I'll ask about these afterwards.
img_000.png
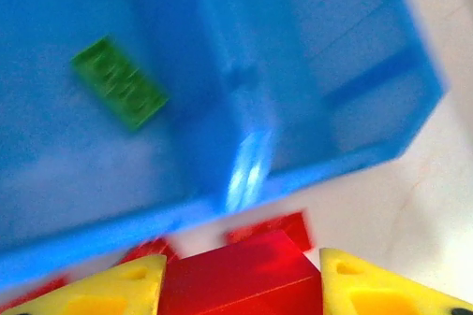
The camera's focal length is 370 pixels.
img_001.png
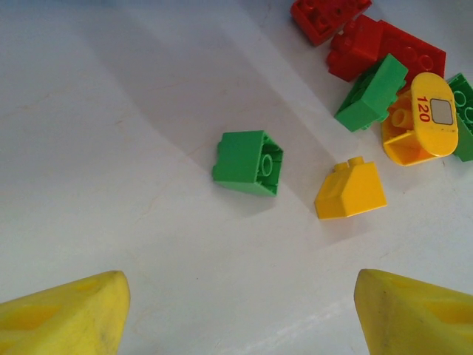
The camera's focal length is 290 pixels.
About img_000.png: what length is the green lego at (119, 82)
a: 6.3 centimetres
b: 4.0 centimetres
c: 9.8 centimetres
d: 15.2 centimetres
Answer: a
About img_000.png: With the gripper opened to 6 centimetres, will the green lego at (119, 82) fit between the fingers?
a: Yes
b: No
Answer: a
